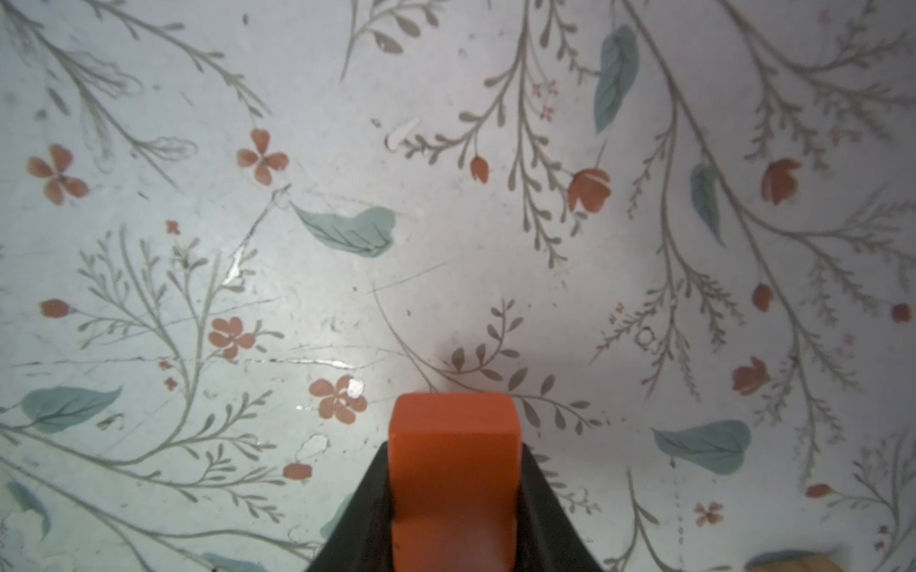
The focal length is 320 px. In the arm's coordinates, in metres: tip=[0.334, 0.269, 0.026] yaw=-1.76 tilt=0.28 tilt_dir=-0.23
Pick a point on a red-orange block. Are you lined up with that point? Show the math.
Red-orange block: at (453, 446)
Going straight down, the gripper lands at: (451, 461)
Error right in the image ≈ 0.000 m
Error up in the image ≈ 0.020 m
Image right, in the arm's axes = (cos(yaw), sin(yaw)) = (cos(-1.76), sin(-1.76)) = (-0.188, -0.982)
Image up, in the arm's axes = (-sin(yaw), cos(yaw)) = (0.982, -0.188)
Move = error right * image right + error up * image up = 0.000 * (-0.188, -0.982) + 0.020 * (0.982, -0.188) = (0.020, -0.004) m
Goal = tip + move = (0.334, 0.269) + (0.020, -0.004) = (0.354, 0.265) m
Distance to move = sqrt(0.020^2 + (-0.004)^2) = 0.02040 m
Lined up (within 0.02 m)? 0.02040 >= 0.02, so no
